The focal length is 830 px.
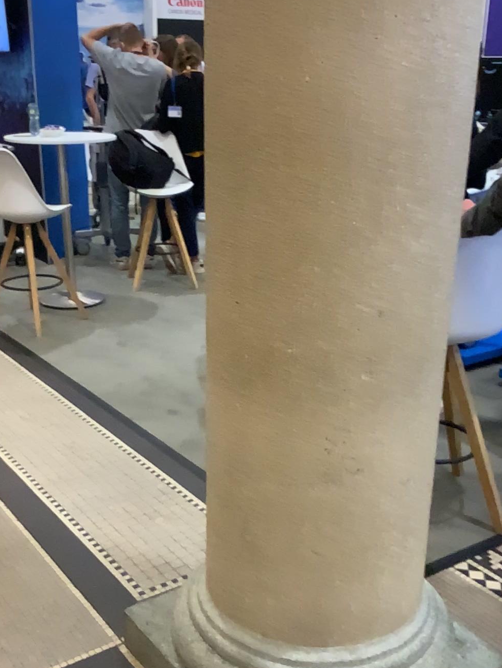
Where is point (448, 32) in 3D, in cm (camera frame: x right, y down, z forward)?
(35, -54, 152)

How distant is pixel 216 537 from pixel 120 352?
282 cm

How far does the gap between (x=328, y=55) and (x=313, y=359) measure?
22.0 inches

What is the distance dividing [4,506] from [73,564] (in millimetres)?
504

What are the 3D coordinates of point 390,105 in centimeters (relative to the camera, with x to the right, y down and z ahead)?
(25, -40, 149)

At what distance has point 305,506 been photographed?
1.73 meters

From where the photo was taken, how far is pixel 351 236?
155cm

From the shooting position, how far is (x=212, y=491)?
1.85 metres

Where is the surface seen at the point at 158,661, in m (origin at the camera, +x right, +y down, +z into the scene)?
(-0.24, 0.85, 2.09)

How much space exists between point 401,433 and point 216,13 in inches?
35.4

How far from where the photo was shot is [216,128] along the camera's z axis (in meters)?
1.61

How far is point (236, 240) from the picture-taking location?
1638mm

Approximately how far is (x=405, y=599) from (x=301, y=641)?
0.26 meters

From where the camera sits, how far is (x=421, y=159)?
1.54 meters

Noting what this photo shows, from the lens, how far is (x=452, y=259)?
1.72m

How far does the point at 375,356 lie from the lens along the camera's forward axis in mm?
1637

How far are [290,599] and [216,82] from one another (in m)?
1.09

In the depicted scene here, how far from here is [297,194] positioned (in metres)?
1.54
